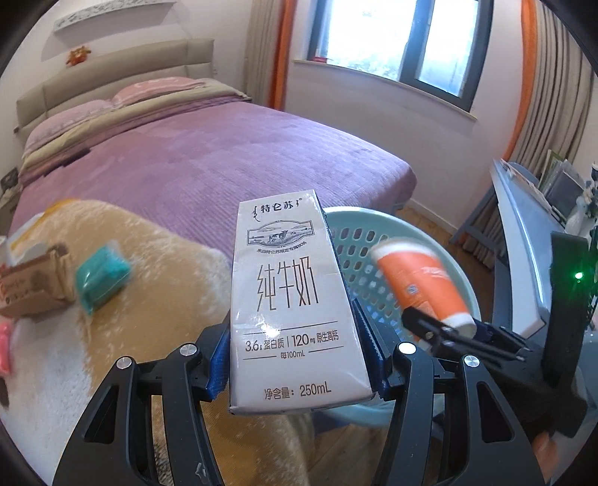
The estimated depth of the fuzzy tan rug @ 157,283 from the camera is 14.9 cm.
The range offset of the purple cover @ 209,157 beyond pixel 427,272 is 53.3 cm.
Pixel 455,145 lies at roughly 120.8 cm from the camera.
The distance between the lens and pixel 425,119 is 126.3 cm.
The distance from the camera to pixel 388,383 comes out to 6.3 cm.
Of pixel 380,93 and pixel 231,336, the one in front from the camera's view is pixel 231,336.
The actual distance between the fuzzy tan rug @ 157,283 and the purple cover @ 209,157 is close to 68.7 cm.
The camera sees pixel 305,126 at a depth of 110.5 cm.
